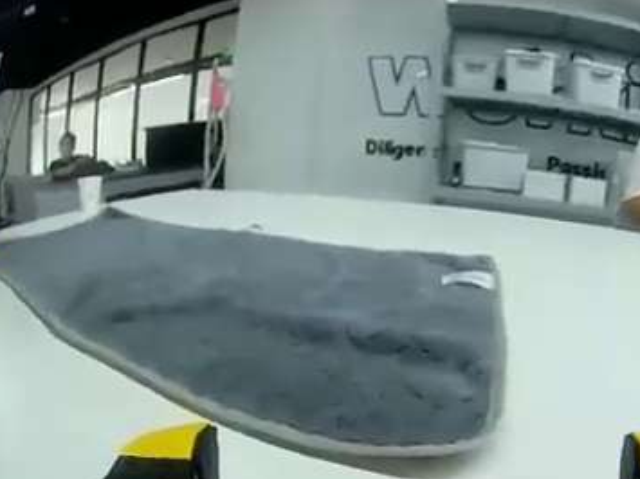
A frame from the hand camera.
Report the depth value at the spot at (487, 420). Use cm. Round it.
Estimated at 15 cm.

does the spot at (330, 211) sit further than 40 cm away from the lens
yes

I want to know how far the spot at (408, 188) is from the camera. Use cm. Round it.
Somewhere near 266 cm.

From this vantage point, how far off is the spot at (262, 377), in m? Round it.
The spot at (262, 377) sits about 0.20 m away.

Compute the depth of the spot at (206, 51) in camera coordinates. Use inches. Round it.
It's about 150 in away.

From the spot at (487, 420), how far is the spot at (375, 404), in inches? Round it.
Somewhere around 2 in.

